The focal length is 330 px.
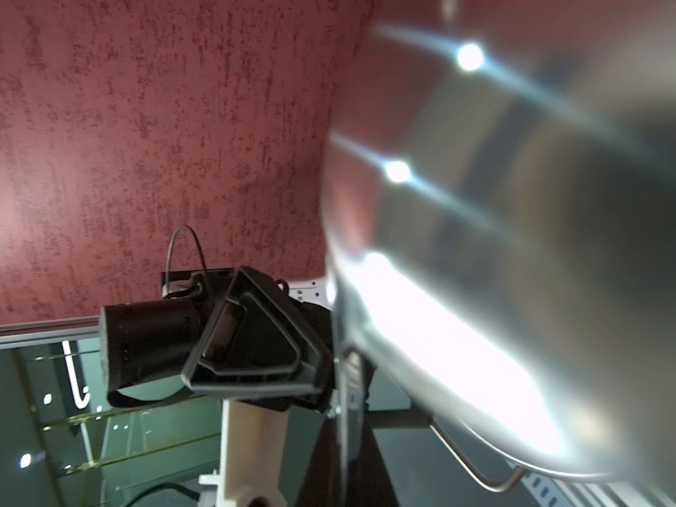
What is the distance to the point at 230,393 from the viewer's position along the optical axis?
163 millimetres

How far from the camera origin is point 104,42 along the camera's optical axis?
1.766ft

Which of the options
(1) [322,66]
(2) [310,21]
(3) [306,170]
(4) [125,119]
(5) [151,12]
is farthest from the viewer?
(3) [306,170]

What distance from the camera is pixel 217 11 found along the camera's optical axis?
0.575 m

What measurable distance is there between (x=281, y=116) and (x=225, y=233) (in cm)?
27.5

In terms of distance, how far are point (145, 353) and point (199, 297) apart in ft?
0.192

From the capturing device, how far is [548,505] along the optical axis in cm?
39.3

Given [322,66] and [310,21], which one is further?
[322,66]

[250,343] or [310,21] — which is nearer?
[250,343]

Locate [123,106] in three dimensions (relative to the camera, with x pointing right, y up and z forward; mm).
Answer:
(-384, 245, 585)

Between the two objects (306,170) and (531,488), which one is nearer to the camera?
(531,488)

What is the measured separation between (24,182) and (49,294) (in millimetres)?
221

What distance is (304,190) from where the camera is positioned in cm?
78.9

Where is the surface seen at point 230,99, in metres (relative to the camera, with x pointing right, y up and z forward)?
(-0.213, 0.283, 0.644)

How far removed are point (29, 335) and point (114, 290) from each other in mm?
171

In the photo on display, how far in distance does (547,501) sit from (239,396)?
0.436m

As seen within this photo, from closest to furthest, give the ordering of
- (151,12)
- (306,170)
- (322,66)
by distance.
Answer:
(151,12), (322,66), (306,170)

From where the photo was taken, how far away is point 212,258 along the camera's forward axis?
0.774 meters

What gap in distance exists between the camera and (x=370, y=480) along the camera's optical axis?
0.224 ft

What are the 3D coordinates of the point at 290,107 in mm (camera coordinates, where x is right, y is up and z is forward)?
(-100, 290, 694)

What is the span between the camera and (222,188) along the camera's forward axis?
2.337ft

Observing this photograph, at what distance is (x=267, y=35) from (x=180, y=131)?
0.238 meters

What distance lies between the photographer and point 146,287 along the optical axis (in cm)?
74.3
